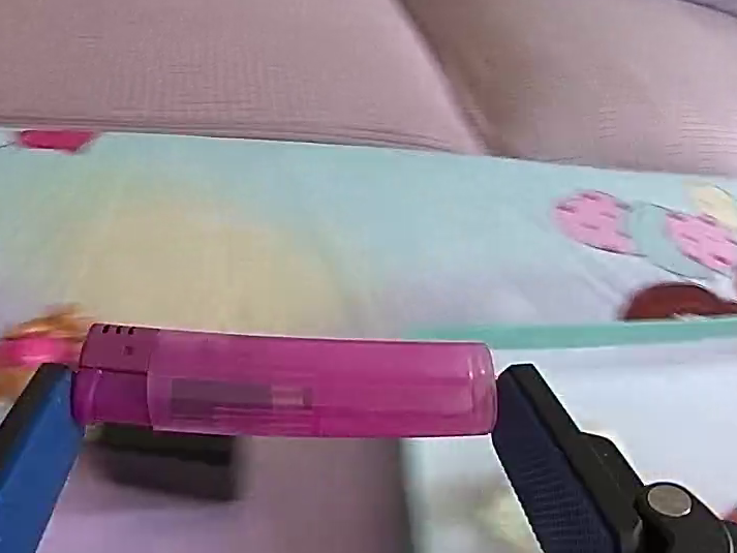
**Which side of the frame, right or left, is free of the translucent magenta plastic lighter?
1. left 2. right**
2

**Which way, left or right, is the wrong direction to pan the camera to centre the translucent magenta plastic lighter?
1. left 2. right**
2

